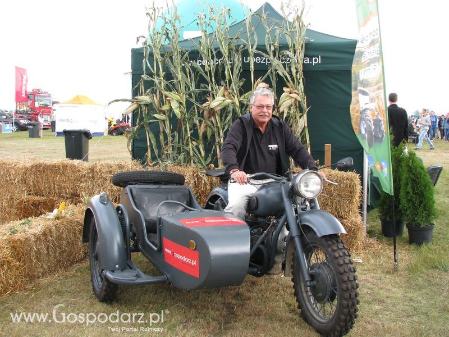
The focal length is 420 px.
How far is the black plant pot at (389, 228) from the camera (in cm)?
514.5
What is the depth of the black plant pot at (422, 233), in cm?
473.0
